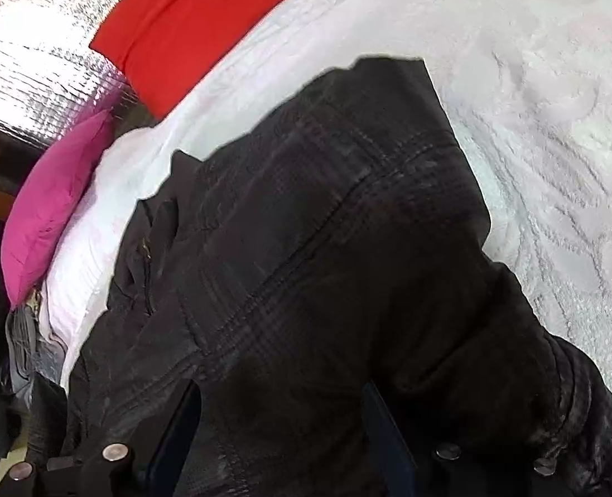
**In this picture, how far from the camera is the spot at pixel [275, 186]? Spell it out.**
Sixteen centimetres

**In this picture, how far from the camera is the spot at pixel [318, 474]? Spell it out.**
Ten centimetres

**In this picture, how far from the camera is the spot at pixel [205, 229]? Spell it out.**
Twenty-two centimetres

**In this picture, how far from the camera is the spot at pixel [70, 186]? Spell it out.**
Forty-six centimetres

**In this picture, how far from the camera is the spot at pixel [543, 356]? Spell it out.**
Eight centimetres

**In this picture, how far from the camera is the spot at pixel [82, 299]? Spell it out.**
Fifty-five centimetres

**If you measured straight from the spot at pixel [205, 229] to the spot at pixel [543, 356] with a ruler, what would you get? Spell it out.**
Twenty centimetres

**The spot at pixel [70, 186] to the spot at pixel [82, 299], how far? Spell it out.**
Twenty-three centimetres

